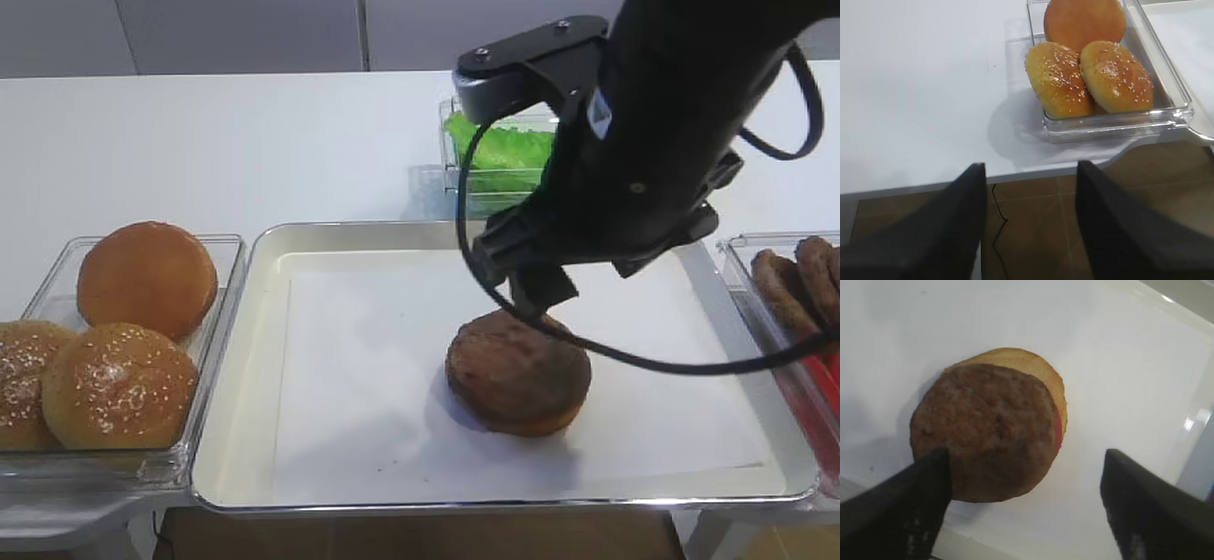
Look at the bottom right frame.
- tool tip to the meat patty at 986,431 along axis: 5 centimetres.
- the meat patty at 986,431 side relative to gripper (left/right): Left.
